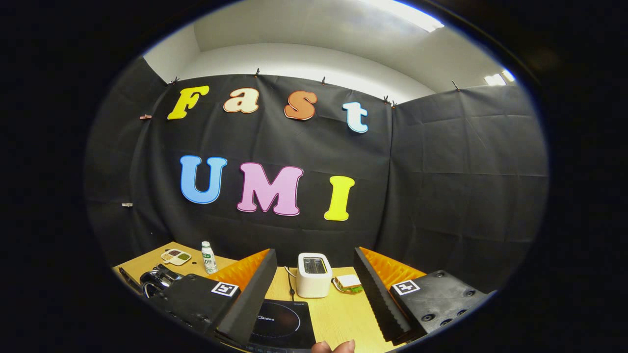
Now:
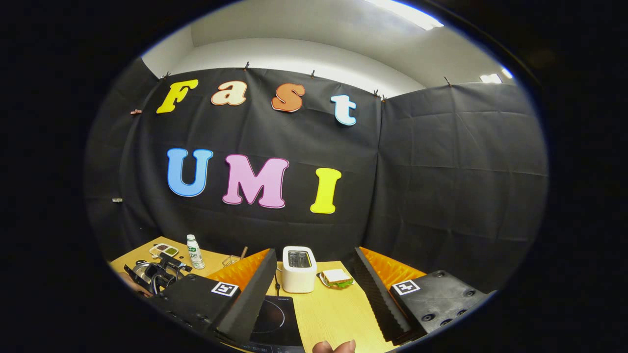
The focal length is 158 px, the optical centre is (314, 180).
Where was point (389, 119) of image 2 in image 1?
[400, 126]
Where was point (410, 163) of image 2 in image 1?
[422, 169]
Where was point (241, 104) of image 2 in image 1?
[254, 111]
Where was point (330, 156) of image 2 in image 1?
[343, 164]
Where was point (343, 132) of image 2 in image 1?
[355, 139]
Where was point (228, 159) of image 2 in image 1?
[243, 167]
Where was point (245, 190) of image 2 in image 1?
[260, 198]
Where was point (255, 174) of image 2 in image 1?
[270, 182]
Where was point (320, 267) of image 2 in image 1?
[334, 273]
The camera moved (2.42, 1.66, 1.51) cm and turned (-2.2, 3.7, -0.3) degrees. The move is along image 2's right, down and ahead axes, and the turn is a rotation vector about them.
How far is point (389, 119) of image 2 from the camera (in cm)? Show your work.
Match in image 1: (400, 126)
Lens distortion: too large to triangulate
Depth by eye ≈ 116.4 cm
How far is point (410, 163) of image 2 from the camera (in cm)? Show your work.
Match in image 1: (422, 169)
Lens distortion: too large to triangulate
Depth by eye ≈ 92.9 cm
